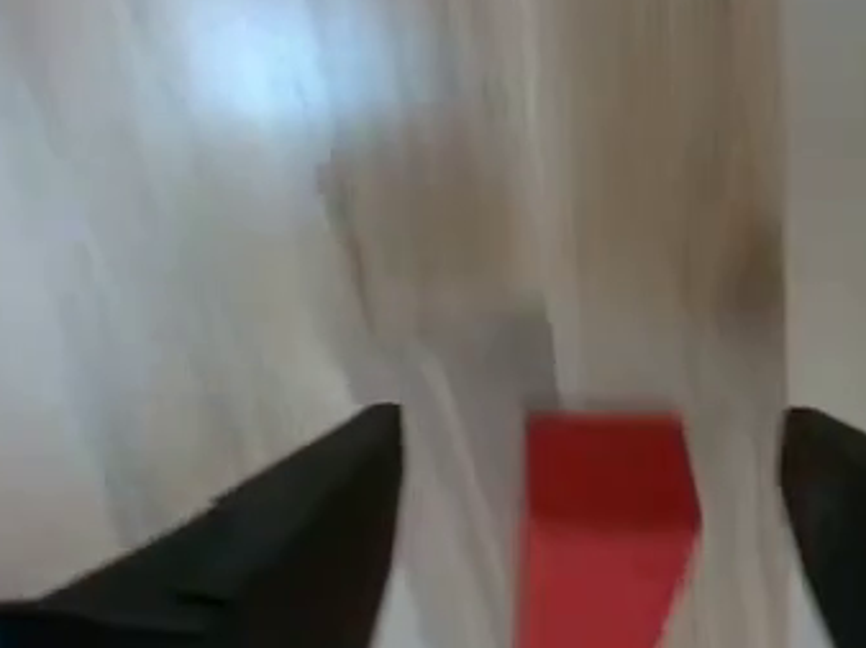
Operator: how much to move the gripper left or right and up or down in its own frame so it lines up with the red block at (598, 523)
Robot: right 0.2 centimeters, down 2.1 centimeters
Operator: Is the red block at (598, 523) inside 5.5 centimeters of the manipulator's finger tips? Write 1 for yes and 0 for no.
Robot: 1
